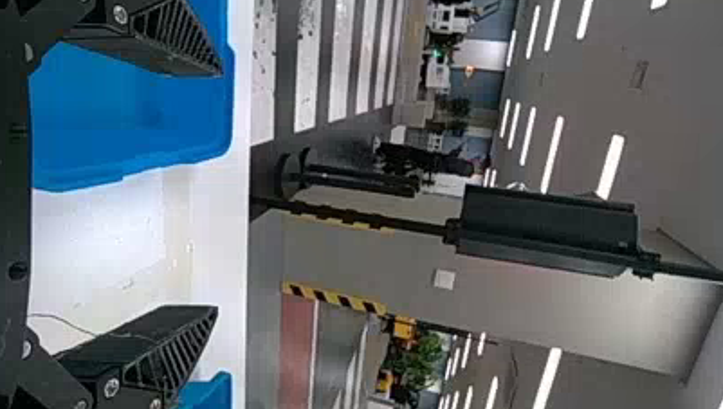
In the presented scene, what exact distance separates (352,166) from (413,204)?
176.2 cm

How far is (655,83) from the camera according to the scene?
3376mm

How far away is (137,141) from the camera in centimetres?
37.2

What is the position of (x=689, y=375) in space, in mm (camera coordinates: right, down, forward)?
(2003, 1047, 2385)

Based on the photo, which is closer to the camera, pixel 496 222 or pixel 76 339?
pixel 76 339

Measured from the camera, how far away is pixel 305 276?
284.6 centimetres

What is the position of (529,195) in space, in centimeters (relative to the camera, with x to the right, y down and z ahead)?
(74.1, -4.0, 172.5)

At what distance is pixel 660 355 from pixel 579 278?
0.692 m

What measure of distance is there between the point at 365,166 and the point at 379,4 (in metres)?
1.960

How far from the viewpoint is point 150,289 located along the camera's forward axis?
473 millimetres

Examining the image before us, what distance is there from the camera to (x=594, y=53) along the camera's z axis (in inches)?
196.68

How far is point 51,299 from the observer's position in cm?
35.1

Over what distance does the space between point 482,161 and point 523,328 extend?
27.392 ft

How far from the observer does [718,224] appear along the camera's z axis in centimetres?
237.1

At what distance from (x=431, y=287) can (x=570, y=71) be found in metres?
4.945

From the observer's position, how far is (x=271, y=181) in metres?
2.514

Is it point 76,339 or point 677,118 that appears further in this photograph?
point 677,118

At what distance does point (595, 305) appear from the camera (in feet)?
7.885

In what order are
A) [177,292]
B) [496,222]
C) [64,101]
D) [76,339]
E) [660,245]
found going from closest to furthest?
1. [64,101]
2. [76,339]
3. [177,292]
4. [496,222]
5. [660,245]

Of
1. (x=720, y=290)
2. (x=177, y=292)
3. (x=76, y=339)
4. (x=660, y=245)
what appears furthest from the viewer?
(x=660, y=245)

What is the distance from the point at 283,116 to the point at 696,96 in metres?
2.926

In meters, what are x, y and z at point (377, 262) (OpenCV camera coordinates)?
(0.111, 0.395, 2.681)

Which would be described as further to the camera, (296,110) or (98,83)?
(296,110)
